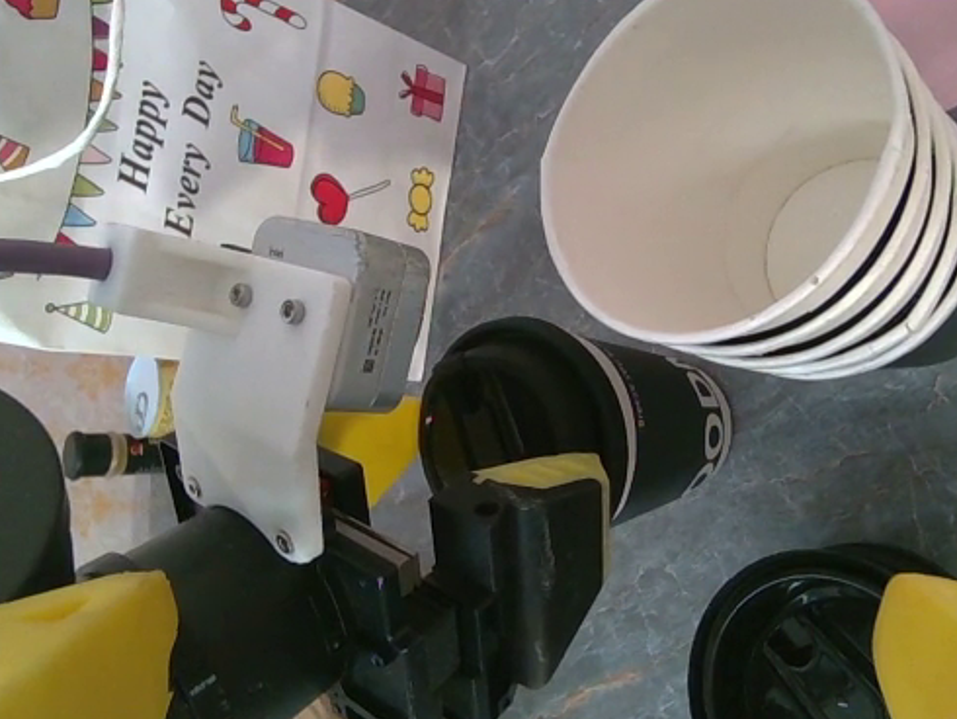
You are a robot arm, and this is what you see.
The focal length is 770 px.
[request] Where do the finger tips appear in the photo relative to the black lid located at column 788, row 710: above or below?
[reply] above
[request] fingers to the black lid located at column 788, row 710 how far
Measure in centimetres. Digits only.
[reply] 19.8
